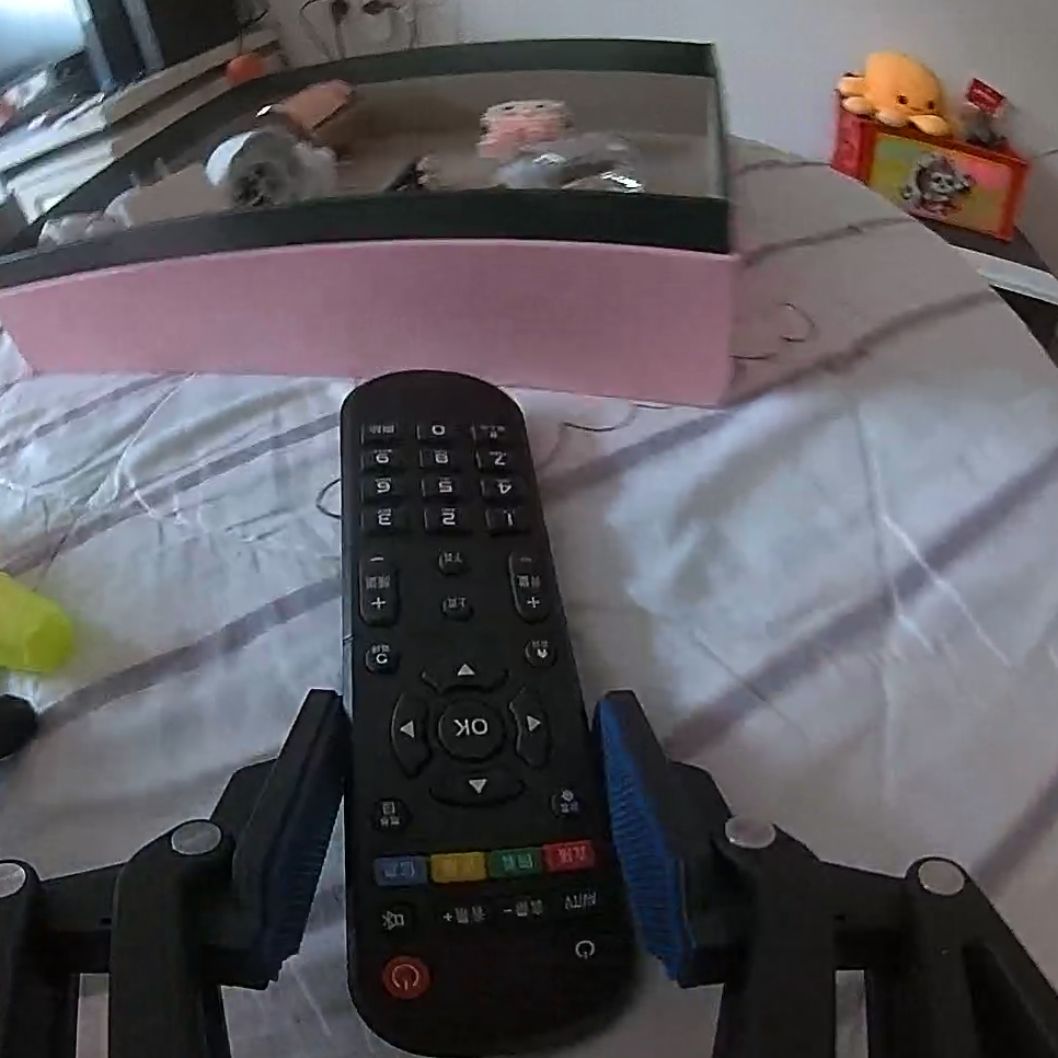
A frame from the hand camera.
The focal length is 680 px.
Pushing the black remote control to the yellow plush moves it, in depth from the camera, farther
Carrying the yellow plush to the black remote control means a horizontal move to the left in the frame.
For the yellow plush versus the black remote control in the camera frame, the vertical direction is up.
